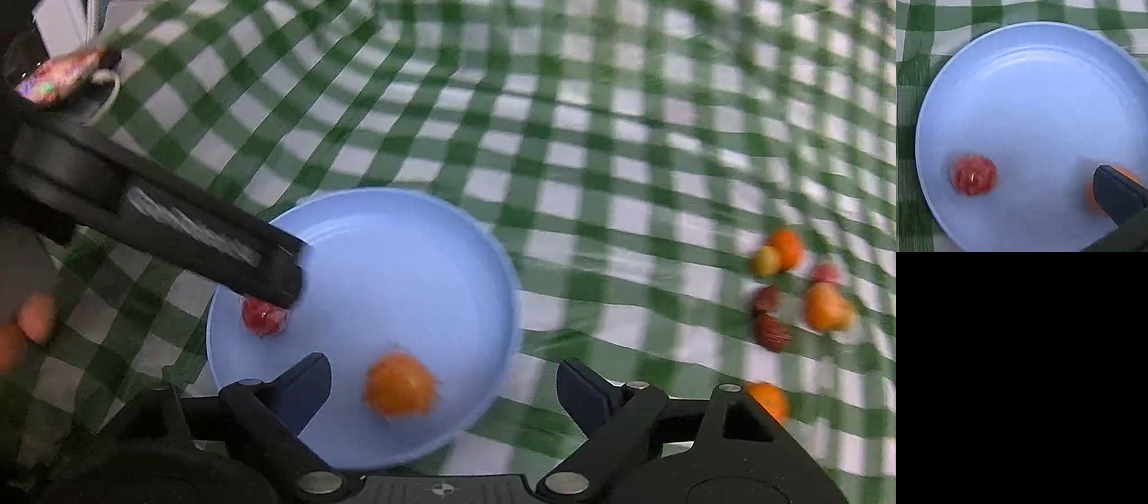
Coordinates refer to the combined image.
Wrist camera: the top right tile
0.064 metres wide hole, the red fruit located at [974, 174] pass or not
Answer yes or no.

yes

Estimate depth: the light blue plate located at [1042, 80]. [metres] Roughly is fine.

~0.27 metres

